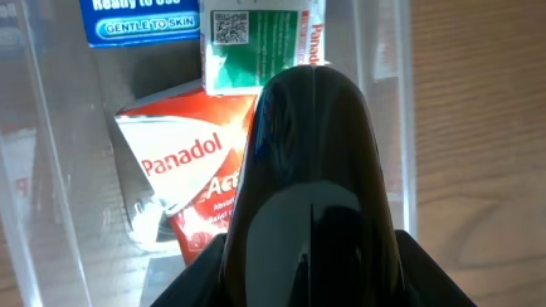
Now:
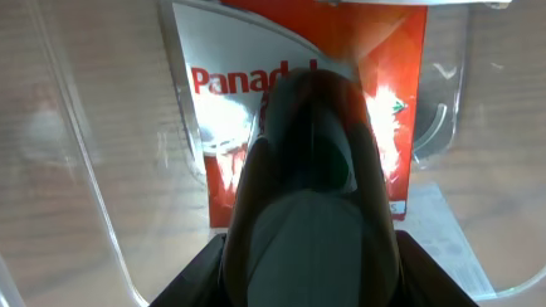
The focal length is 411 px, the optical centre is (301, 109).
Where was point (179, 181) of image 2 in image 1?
[118, 250]
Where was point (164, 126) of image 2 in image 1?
[108, 205]
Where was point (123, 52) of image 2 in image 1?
[80, 151]
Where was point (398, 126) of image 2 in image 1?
hidden
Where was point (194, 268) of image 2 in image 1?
on the gripper
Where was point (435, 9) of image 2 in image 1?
hidden
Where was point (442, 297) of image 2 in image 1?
on the gripper
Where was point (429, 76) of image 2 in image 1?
hidden
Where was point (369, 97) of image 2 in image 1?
hidden
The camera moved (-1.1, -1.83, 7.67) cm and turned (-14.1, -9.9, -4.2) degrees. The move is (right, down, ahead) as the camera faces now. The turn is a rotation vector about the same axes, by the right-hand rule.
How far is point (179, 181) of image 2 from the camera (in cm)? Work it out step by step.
Match in image 1: (118, 250)
Lens distortion: small
Without the rotation = (118, 250) rotated by (14.1, 9.9, 4.2) degrees = (199, 129)
Parallax in y = 129 - 181 = -52 px
Pixels from centre = 129 - 109 = 20 px
Depth = (focal length × move down - pixels from centre × move ahead) / parallax = (411 × (-1.83) - 20 × 7.67) / (-52) = (-752.13 - 153.4) / (-52) = -905.53 / (-52) = 17.4 cm
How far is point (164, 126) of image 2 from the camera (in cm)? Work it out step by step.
Match in image 1: (108, 205)
Lens distortion: small
Without the rotation = (108, 205) rotated by (14.1, 9.9, 4.2) degrees = (190, 89)
Parallax in y = 89 - 126 = -37 px
Pixels from centre = 89 - 109 = -20 px
Depth = (focal length × move down - pixels from centre × move ahead) / parallax = (411 × (-1.83) - (-20) × 7.67) / (-37) = (-752.13 - (-153.4)) / (-37) = -598.73 / (-37) = 16.2 cm
